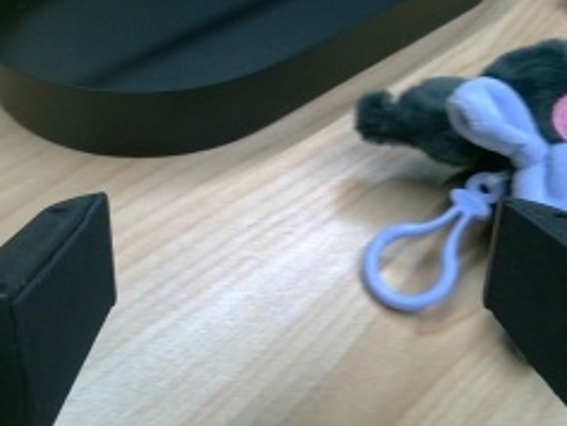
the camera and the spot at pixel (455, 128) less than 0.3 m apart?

Yep.

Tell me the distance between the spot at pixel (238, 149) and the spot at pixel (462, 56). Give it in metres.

Somewhere around 0.122 m.

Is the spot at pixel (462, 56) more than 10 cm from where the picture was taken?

Yep.

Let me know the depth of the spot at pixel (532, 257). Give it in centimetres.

Looks like 8.7 cm.

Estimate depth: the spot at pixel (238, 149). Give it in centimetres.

19.7 cm.

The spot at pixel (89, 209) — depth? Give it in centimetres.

The camera is 8.9 cm from the spot at pixel (89, 209).

